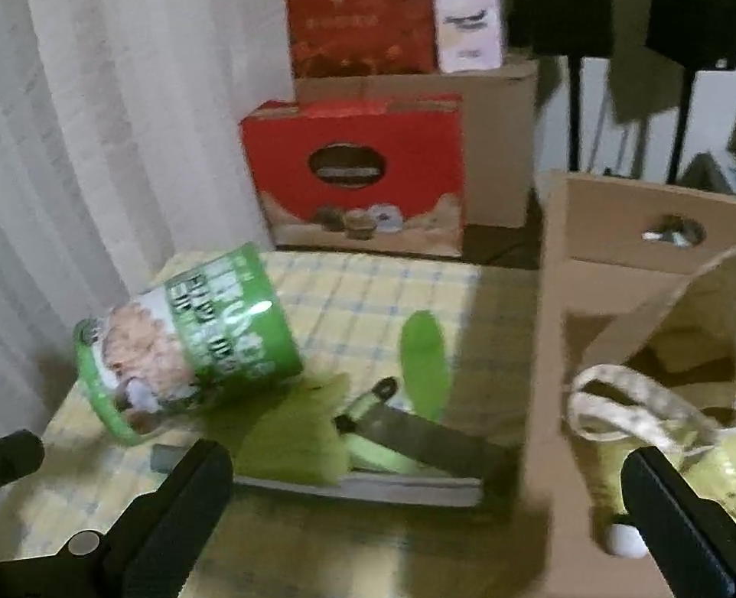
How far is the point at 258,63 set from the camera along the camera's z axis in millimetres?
651

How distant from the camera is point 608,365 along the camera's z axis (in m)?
0.226

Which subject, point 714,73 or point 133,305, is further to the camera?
point 714,73

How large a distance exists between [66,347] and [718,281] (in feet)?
2.179

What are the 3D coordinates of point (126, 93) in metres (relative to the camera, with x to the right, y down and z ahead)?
(-0.265, -0.217, 0.425)

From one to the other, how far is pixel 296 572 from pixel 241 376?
127 mm

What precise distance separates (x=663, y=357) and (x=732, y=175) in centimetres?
70.8

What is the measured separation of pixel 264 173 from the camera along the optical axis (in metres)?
0.706

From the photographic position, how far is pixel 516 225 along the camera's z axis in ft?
2.446

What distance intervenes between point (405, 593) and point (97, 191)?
0.438 m

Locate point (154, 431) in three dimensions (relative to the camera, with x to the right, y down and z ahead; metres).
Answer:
(-0.149, 0.089, 0.293)

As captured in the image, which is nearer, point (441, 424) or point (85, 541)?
point (85, 541)

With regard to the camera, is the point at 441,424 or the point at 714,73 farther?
the point at 714,73

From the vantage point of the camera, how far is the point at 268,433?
0.921 ft

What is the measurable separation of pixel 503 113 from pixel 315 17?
318 millimetres

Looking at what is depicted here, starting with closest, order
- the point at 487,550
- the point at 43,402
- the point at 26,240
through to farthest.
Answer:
the point at 487,550 < the point at 26,240 < the point at 43,402

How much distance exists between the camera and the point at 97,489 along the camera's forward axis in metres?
0.293

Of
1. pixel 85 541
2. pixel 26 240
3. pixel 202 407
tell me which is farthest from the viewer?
pixel 26 240

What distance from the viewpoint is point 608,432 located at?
219 mm

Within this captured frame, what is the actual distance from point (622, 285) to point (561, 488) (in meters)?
0.204

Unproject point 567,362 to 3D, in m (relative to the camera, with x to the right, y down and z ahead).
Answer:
(0.142, 0.046, 0.316)

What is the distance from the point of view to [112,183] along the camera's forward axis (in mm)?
417

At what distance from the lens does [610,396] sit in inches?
9.34
